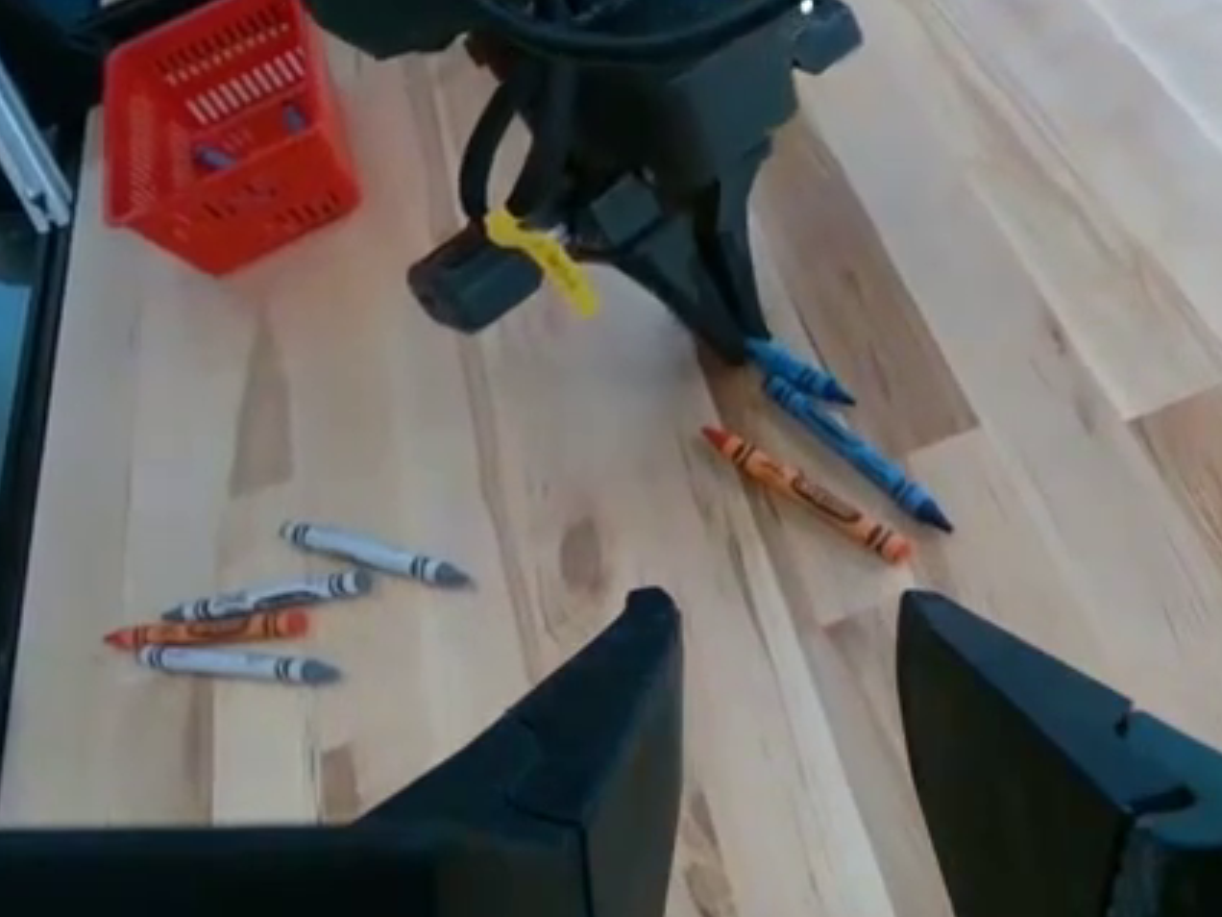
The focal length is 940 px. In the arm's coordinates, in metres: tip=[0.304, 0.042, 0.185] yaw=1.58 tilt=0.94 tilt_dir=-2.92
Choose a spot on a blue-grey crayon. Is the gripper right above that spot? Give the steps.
Blue-grey crayon: at (854, 451)
Spot straight below the gripper: (938, 874)
Offset right in the picture ~ -0.013 m
Offset up in the picture ~ 0.140 m
Picture right, in the arm's axes = (cos(yaw), sin(yaw)) = (cos(1.58), sin(1.58)) = (-0.009, 1.000)
Picture up, in the arm's axes = (-sin(yaw), cos(yaw)) = (-1.000, -0.009)
Move = offset right * picture right + offset up * picture up = -0.013 * (-0.009, 1.000) + 0.140 * (-1.000, -0.009) = (-0.140, -0.014) m
Target = tip + move = (0.304, 0.042) + (-0.140, -0.014) = (0.164, 0.028) m
Distance to move = sqrt((-0.140)**2 + (-0.014)**2) = 0.141 m
Lined up (within 0.02 m)? 0.141 >= 0.02, so no
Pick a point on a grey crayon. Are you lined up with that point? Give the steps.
Grey crayon: at (329, 586)
Spot straight below the gripper: (938, 874)
Offset right in the picture ~ -0.219 m
Offset up in the picture ~ 0.110 m
Picture right, in the arm's axes = (cos(yaw), sin(yaw)) = (cos(1.58), sin(1.58)) = (-0.009, 1.000)
Picture up, in the arm's axes = (-sin(yaw), cos(yaw)) = (-1.000, -0.009)
Move = offset right * picture right + offset up * picture up = -0.219 * (-0.009, 1.000) + 0.110 * (-1.000, -0.009) = (-0.108, -0.220) m
Target = tip + move = (0.304, 0.042) + (-0.108, -0.220) = (0.196, -0.178) m
Distance to move = sqrt((-0.108)**2 + (-0.220)**2) = 0.245 m
Lined up (within 0.02 m)? 0.245 >= 0.02, so no
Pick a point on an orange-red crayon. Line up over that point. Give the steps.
Orange-red crayon: at (776, 480)
Spot straight below the gripper: (938, 874)
Offset right in the picture ~ -0.041 m
Offset up in the picture ~ 0.132 m
Picture right, in the arm's axes = (cos(yaw), sin(yaw)) = (cos(1.58), sin(1.58)) = (-0.009, 1.000)
Picture up, in the arm's axes = (-sin(yaw), cos(yaw)) = (-1.000, -0.009)
Move = offset right * picture right + offset up * picture up = -0.041 * (-0.009, 1.000) + 0.132 * (-1.000, -0.009) = (-0.132, -0.042) m
Target = tip + move = (0.304, 0.042) + (-0.132, -0.042) = (0.172, 0.000) m
Distance to move = sqrt((-0.132)**2 + (-0.042)**2) = 0.139 m
Lined up already (within 0.02 m)? 0.139 >= 0.02, so no
